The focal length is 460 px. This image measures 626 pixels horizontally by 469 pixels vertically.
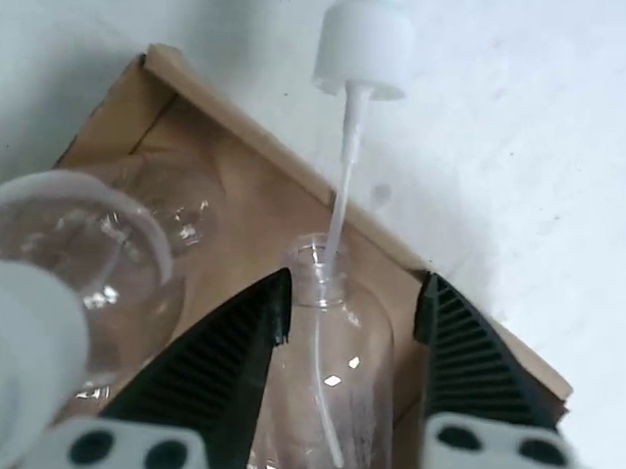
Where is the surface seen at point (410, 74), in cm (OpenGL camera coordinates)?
(3.8, 6.2, -17.9)

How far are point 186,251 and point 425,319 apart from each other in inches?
3.83

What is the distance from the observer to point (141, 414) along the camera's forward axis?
0.081 metres

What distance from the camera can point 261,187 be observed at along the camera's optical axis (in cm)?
18.3

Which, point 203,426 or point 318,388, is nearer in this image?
point 203,426

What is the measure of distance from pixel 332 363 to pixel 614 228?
0.134m

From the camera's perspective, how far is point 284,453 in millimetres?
188

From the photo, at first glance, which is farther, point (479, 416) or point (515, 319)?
point (515, 319)

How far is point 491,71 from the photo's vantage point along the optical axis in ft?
0.595

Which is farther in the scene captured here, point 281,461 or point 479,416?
point 281,461

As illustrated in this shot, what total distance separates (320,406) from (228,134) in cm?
11.1

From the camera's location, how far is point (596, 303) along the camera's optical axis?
201 mm

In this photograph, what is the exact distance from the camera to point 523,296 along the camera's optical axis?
0.197 m

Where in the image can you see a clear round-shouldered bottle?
(338, 362)

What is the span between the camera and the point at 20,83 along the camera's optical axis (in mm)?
166

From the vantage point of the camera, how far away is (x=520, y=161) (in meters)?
0.188

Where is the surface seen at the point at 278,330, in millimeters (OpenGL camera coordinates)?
(-9, -26, -126)
